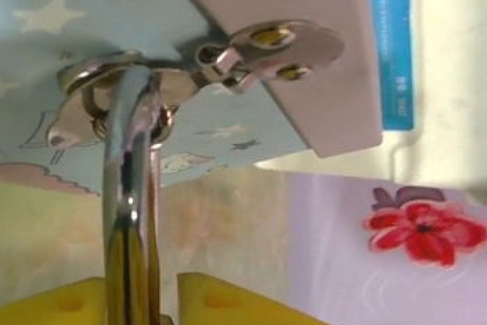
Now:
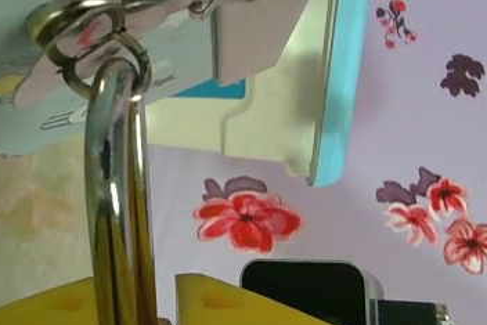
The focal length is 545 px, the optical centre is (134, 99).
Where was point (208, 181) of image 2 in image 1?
[377, 190]
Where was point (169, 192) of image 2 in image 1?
[335, 203]
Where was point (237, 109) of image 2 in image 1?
[405, 142]
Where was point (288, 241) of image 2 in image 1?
[474, 254]
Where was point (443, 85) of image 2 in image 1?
out of view
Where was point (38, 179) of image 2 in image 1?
[209, 224]
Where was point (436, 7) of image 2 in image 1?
out of view
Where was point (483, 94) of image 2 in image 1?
out of view
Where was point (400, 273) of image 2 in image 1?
out of view
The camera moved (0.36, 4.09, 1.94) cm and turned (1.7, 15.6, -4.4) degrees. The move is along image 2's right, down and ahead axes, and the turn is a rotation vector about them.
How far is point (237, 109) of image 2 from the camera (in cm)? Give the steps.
In image 1: (405, 142)
Lens distortion: small
Corrected for the turn = (405, 142) rotated by (-1.7, -15.6, 4.4) degrees = (235, 167)
Parallax in y = 167 - 109 = 58 px
Pixels from centre = 167 - 99 = 68 px
Depth = (focal length · move down - pixels from centre · move ahead) / parallax = (545 · 4.09 - 68 · 1.94) / 58 = (2229.05 - 131.92) / 58 = 2097.13 / 58 = 36.2 cm
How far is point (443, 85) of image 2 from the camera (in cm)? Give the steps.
In image 1: out of view, so can't triangulate
Depth by eye ≈ 64.9 cm
